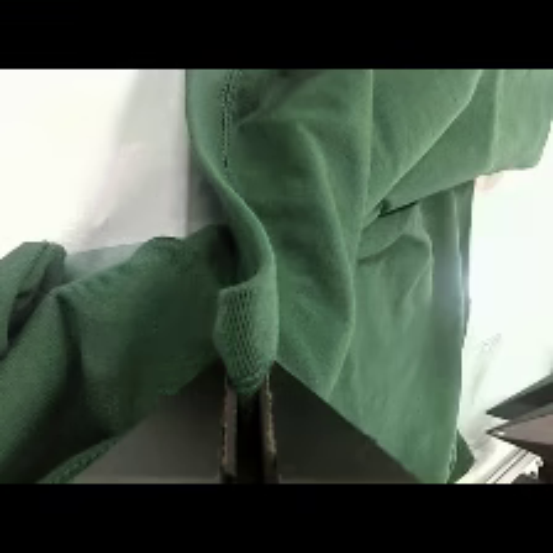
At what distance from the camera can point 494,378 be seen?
0.564 m

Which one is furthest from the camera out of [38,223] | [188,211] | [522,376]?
[522,376]

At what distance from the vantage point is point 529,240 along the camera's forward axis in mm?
536

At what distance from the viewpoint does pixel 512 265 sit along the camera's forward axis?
0.522m

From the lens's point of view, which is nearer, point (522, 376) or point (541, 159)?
point (541, 159)

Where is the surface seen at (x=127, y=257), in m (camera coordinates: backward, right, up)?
(-0.238, -0.052, 0.011)

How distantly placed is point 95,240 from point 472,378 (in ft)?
1.324

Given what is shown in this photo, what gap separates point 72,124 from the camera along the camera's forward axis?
21.0 centimetres

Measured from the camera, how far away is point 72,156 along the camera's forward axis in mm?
213

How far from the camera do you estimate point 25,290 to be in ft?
0.651

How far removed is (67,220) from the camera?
0.218 meters

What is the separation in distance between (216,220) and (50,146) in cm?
8.3

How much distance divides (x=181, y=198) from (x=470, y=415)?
0.400 meters

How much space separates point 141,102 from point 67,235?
58 mm

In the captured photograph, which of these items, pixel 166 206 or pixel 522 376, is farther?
pixel 522 376

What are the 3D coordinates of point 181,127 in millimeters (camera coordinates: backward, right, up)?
(-242, -31, 65)

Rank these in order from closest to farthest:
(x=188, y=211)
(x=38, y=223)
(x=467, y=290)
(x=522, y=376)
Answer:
(x=38, y=223) → (x=188, y=211) → (x=467, y=290) → (x=522, y=376)

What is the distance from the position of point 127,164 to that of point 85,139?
0.020 metres

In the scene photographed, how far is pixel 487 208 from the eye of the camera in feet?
1.505

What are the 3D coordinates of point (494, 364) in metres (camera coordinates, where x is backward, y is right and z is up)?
(-0.555, 0.222, -0.073)

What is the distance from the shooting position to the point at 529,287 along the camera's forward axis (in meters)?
0.567

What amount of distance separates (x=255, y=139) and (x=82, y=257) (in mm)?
87

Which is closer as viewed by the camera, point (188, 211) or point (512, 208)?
point (188, 211)
